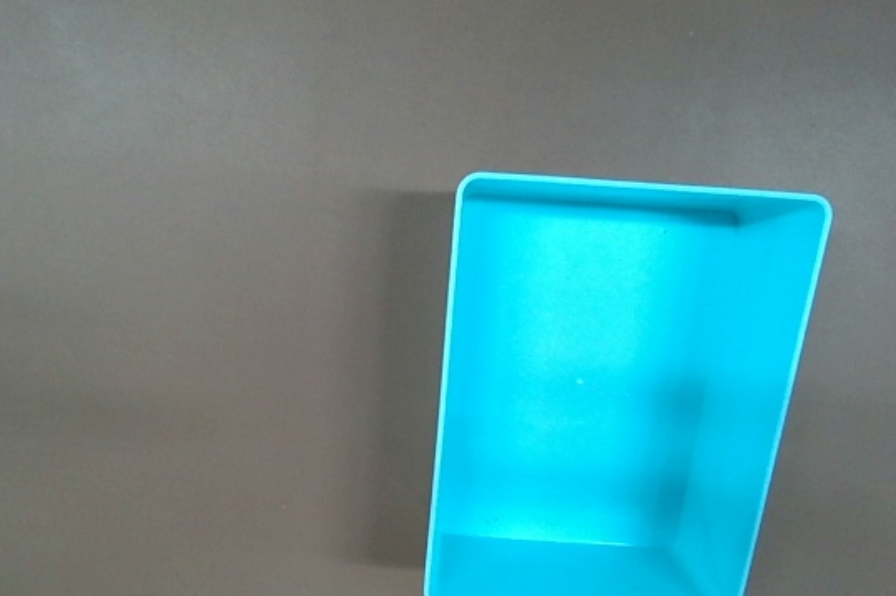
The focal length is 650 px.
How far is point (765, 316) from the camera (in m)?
0.45
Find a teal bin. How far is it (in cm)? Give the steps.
Position in the image: (627, 317)
Edge pixels: (442, 386), (783, 414)
Span in pixels = √((783 - 442)² + (414 - 386)²) = 342 px
Actual span ≈ 25.2 cm
Distance from the camera = focal length × actual span / span in pixels = 650 × 25.2 / 342 = 47.9 cm
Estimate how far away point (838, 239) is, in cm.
50.9
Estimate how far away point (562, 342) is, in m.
0.54
